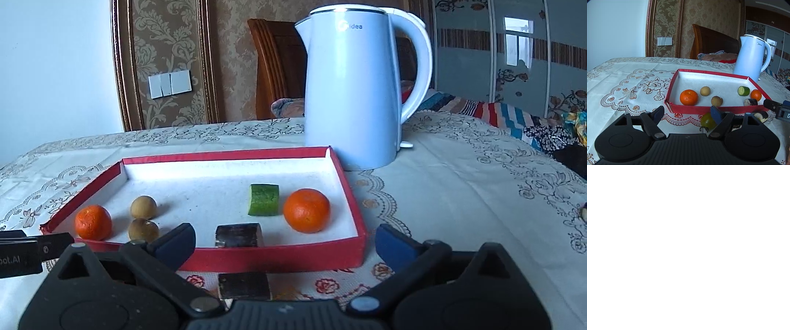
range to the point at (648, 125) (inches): 2.7
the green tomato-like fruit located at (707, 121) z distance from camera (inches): 6.4
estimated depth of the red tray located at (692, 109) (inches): 7.5
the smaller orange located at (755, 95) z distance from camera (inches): 9.7
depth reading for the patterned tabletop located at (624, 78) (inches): 12.5
